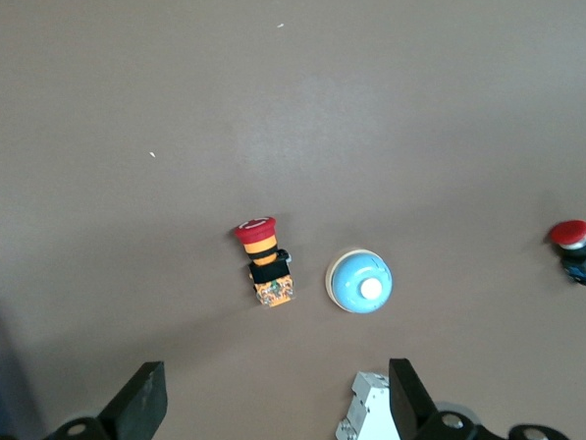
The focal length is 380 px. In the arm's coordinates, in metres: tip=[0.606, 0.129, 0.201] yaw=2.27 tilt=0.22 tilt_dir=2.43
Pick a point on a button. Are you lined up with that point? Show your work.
Button: at (265, 261)
Going straight down, the gripper lands at: (242, 274)
Gap right in the picture ≈ 0.019 m
Gap up in the picture ≈ 0.017 m
Picture right, in the arm's axes = (cos(yaw), sin(yaw)) = (cos(2.27), sin(2.27)) = (-0.644, 0.765)
Picture up, in the arm's axes = (-sin(yaw), cos(yaw)) = (-0.765, -0.644)
Move = gap right · picture right + gap up · picture up = 0.019 · (-0.644, 0.765) + 0.017 · (-0.765, -0.644) = (-0.025, 0.004) m
Target = tip + move = (0.606, 0.129) + (-0.025, 0.004) = (0.581, 0.133) m
Distance to move = √((-0.025)² + 0.004²) = 0.025 m
Lined up (within 0.02 m)? 0.025 ≥ 0.02, so no
